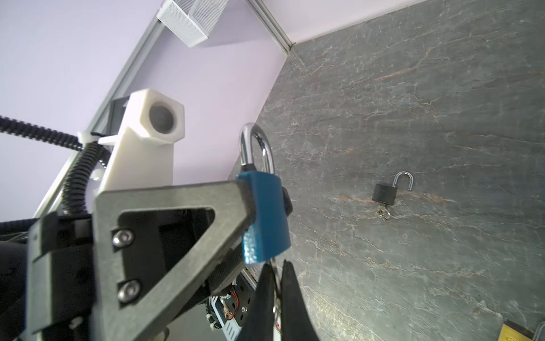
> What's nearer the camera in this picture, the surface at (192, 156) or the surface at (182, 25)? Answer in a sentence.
The surface at (182, 25) is nearer.
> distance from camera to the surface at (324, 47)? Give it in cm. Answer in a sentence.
That's 62.3 cm.
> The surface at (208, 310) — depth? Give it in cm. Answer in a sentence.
The depth is 49.8 cm.
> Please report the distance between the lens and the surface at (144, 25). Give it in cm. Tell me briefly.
About 51.7 cm.
